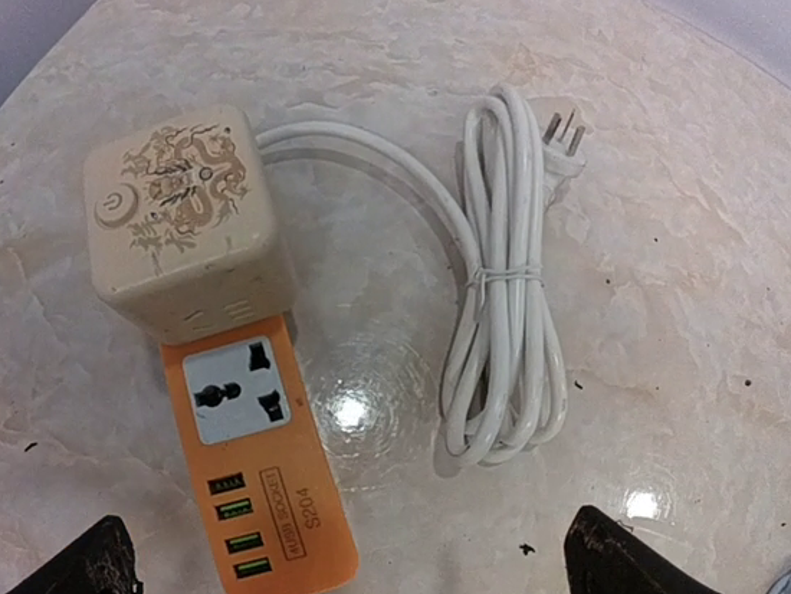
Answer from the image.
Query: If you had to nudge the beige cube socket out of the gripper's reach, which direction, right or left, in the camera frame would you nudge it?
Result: left
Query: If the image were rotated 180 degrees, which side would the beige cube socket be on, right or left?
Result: right
